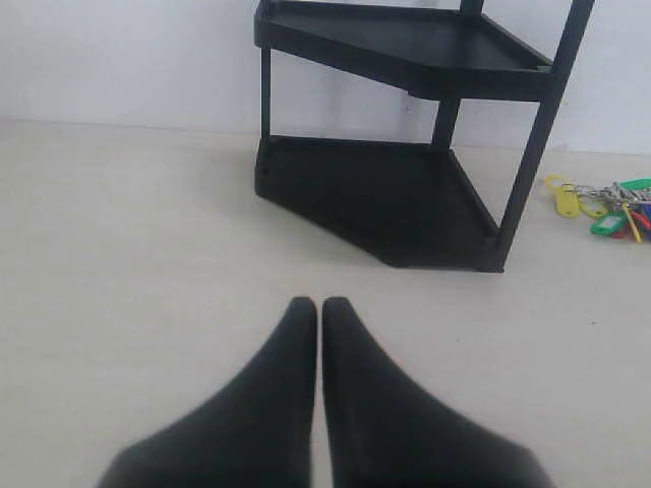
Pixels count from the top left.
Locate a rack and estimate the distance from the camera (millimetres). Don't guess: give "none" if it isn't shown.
column 407, row 153, 643 mm
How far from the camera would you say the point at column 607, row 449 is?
approx. 305 mm
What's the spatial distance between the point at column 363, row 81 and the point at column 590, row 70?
approx. 284 mm
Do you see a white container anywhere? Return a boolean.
false
